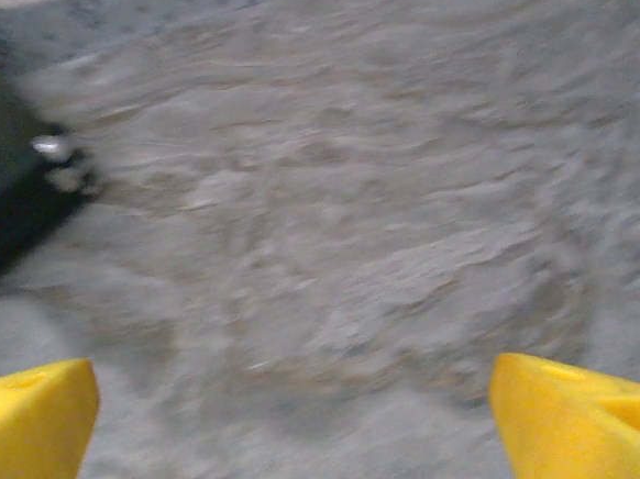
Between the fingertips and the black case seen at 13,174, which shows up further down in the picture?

The fingertips are further down in the picture.

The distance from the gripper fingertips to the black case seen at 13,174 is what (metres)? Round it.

From the fingertips, the distance to the black case seen at 13,174 comes to 0.30 m.

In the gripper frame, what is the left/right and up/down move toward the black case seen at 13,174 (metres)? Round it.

The alignment correction needed for the black case seen at 13,174 in gripper coordinates is 0.20 m to the left and 0.03 m down.

